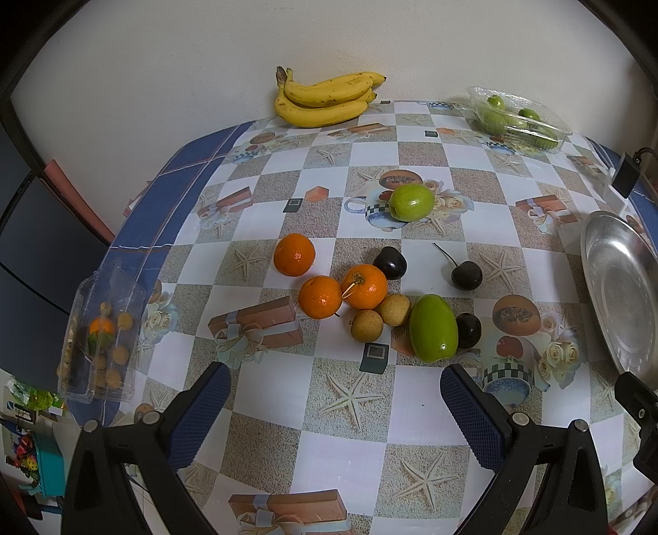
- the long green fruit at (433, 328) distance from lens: 16.2 cm
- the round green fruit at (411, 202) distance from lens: 21.9 cm
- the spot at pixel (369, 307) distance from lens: 19.3 cm
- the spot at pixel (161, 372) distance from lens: 22.1 cm
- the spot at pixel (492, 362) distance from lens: 16.6 cm
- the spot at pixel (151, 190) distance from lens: 44.1 cm
